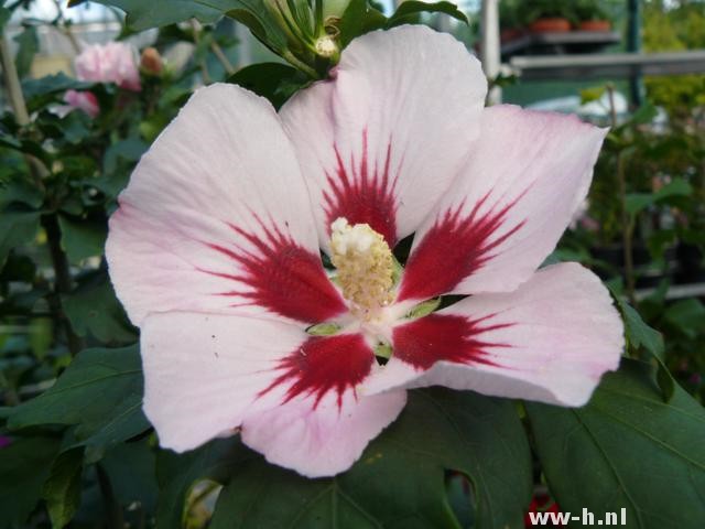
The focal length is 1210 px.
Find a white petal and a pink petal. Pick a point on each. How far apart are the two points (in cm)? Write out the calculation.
White petal: pixel (218, 218), depth ≈ 25.3 cm
Pink petal: pixel (262, 389), depth ≈ 23.5 cm
Difference across the image ≈ 3.5 cm
Depth difference = 25.3 − 23.5 = 1.8 cm
Straight-line distance = √(difference across the image² + depth difference²) = √(3.5² + 1.8²) = 3.9 cm
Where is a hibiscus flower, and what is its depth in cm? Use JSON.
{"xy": [354, 212], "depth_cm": 27.1}
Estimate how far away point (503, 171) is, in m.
0.25
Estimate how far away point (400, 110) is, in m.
0.26
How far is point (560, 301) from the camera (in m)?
0.23
